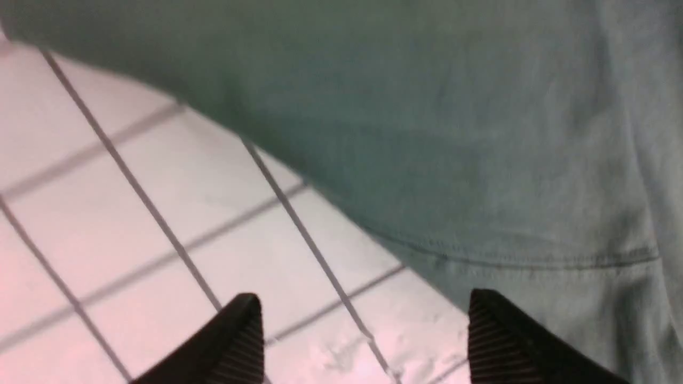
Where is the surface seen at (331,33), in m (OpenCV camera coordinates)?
(-0.007, -0.060, 0.172)

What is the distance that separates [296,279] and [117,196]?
72 millimetres

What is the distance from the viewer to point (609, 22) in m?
0.19

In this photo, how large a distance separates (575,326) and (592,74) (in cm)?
10.0

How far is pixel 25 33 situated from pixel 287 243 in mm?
112

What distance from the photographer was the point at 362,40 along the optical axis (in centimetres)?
17.4

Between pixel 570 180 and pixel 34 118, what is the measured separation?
196 mm

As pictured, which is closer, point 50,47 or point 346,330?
point 50,47

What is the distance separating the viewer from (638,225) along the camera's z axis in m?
0.20

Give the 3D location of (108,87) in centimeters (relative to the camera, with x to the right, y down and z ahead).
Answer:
(-8.4, -3.9, 16.7)

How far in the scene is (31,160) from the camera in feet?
0.55

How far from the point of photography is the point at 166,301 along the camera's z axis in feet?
0.60

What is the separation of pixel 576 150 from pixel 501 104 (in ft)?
0.12

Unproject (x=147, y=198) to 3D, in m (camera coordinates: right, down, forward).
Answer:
(-0.074, -0.001, 0.175)

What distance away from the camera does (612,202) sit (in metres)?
0.19

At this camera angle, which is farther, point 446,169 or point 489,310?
point 446,169

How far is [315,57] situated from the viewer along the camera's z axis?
172mm

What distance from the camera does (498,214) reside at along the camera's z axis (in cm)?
18.6

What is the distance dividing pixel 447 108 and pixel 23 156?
150 millimetres

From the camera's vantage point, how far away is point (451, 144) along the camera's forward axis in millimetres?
181

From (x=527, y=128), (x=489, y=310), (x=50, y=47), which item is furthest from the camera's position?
(x=527, y=128)

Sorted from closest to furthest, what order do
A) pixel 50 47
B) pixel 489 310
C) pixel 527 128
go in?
1. pixel 489 310
2. pixel 50 47
3. pixel 527 128

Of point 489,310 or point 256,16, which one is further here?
point 256,16
